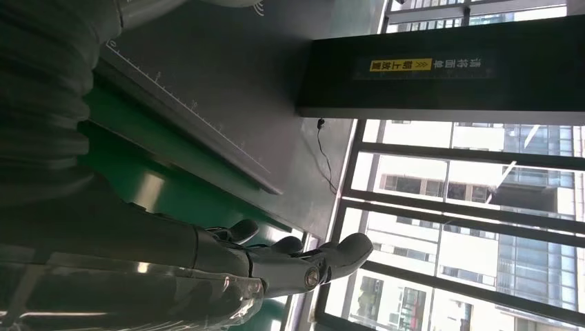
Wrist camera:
the spot at x=398, y=149 depth estimate: 2.56 m
the spot at x=151, y=166 vs the spot at x=301, y=112 nearer: the spot at x=151, y=166
the spot at x=359, y=145 depth (from camera): 2.67 m
the spot at x=154, y=194 depth estimate: 0.34 m
distance camera to the spot at x=392, y=255: 2.30 m
